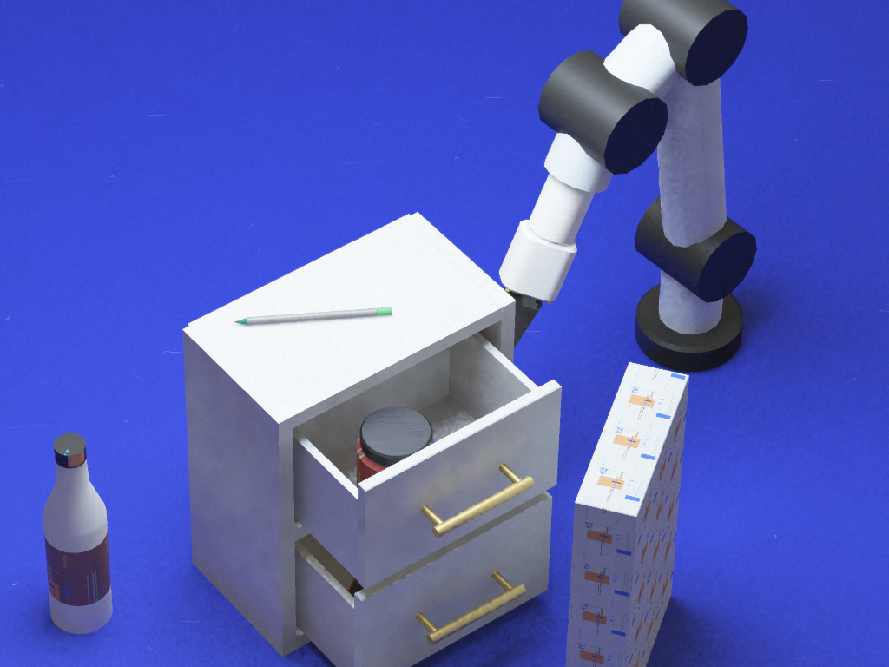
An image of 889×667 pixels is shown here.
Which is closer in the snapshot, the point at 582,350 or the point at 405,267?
the point at 405,267

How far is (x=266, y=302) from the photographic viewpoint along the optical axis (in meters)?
3.70

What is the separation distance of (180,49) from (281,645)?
2.999ft

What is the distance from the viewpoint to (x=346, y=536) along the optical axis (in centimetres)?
363.0

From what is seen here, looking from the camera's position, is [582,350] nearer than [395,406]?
No

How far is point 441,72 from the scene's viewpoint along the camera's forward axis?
4.43 m

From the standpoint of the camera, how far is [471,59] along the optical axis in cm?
445.0

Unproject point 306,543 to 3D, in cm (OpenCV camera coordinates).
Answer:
(-13.3, 20.3, 382.9)

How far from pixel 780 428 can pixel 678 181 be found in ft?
0.96

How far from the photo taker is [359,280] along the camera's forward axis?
12.213 feet

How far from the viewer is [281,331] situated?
3.67 m

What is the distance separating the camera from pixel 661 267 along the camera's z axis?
4.04m

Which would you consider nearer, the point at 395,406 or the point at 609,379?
the point at 395,406

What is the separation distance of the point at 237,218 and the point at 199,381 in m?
0.59

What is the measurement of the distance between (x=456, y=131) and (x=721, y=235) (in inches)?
18.67

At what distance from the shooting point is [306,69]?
4433mm

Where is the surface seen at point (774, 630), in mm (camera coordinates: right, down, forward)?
(320, 288, 3840)
